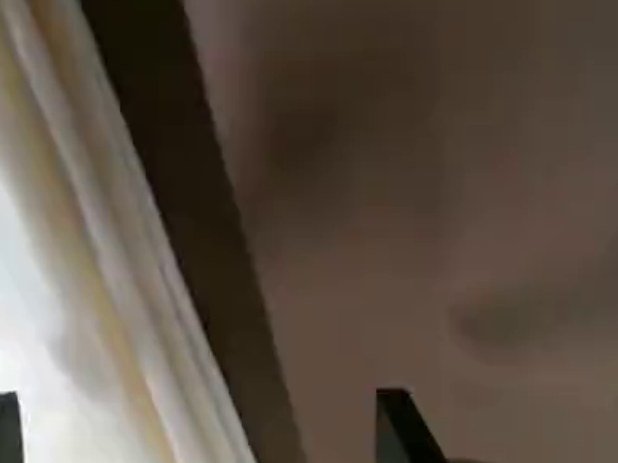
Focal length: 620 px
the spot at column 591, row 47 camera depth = 104 mm
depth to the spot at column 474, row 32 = 106 mm
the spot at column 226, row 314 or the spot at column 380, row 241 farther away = the spot at column 226, row 314
